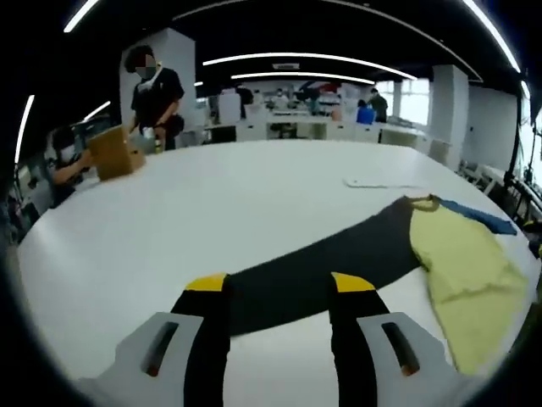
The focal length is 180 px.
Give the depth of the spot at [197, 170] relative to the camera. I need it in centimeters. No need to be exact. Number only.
63

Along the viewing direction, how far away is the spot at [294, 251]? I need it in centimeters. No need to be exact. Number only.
27

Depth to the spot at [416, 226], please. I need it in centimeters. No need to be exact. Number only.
29

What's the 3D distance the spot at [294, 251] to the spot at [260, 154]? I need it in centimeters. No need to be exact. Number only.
57

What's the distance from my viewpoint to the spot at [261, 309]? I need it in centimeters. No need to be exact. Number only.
19

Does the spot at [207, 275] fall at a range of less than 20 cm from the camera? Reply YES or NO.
NO

